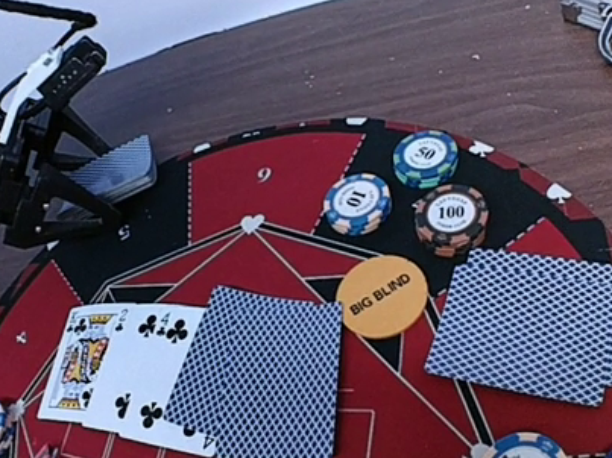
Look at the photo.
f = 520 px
For pixel (192, 131) and pixel (67, 79), which is farther from the camera? Return JSON.
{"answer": "pixel (192, 131)"}
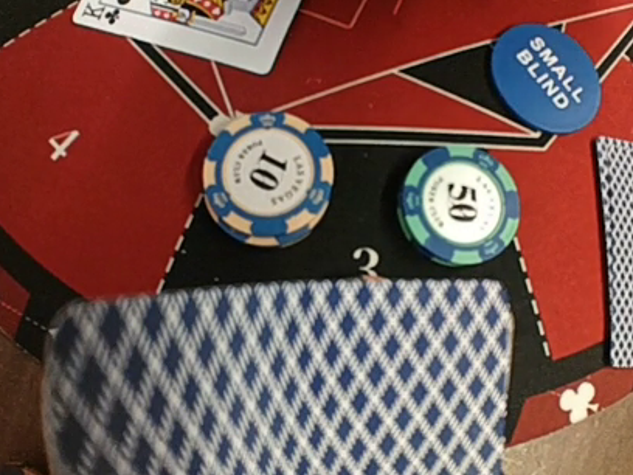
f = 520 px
For pixel (444, 371) and pixel (593, 152), which is farther from the camera? Return JSON.
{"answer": "pixel (593, 152)"}
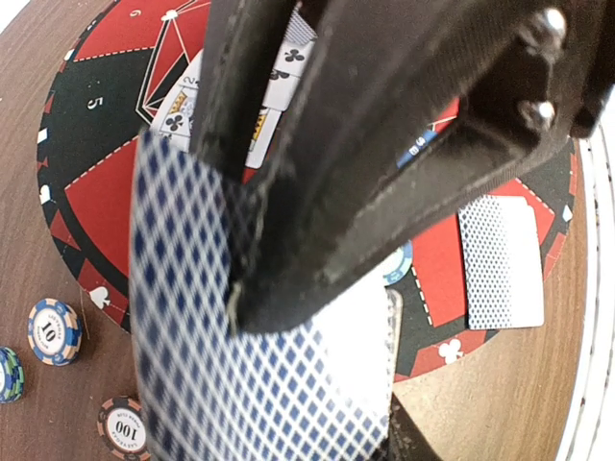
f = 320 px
For pixel (53, 143) and pixel (154, 188), which is farther from the camera? Return JSON.
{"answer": "pixel (53, 143)"}
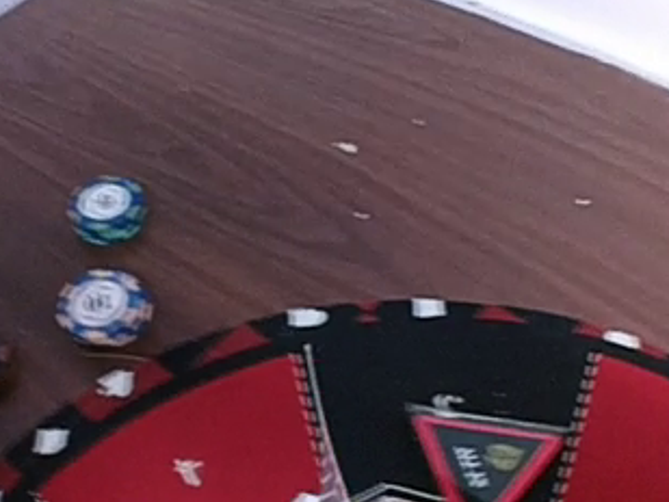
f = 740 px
For pixel (576, 267) and pixel (208, 438), which is farther from the camera? Return JSON.
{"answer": "pixel (576, 267)"}
